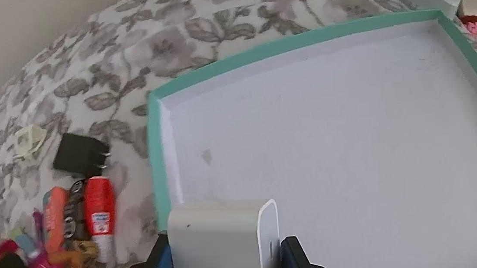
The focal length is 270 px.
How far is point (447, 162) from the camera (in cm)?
14.9
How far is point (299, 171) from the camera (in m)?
0.185
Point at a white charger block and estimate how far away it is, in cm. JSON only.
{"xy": [225, 244], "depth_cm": 9.6}
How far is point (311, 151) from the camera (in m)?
0.186
